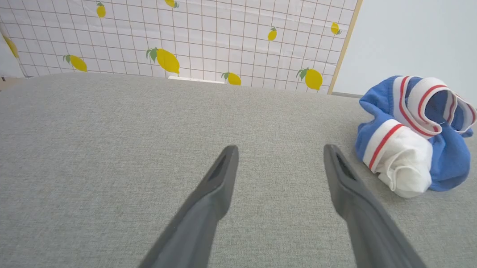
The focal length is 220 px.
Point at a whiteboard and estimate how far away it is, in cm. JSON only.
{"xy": [450, 32], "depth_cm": 88.3}
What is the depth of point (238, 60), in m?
0.830
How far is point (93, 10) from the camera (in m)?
0.690
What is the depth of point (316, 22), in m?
0.771
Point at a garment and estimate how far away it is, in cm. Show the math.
Pixel: (412, 149)
Opposite edges: (409, 196), (421, 78)
Span in the image = √((421 - 409)² + (196 - 78)²) = 119 px
True span ≈ 11.9 cm
Distance = focal length · true span / span in the image = 220 · 11.9 / 119 = 22.0 cm
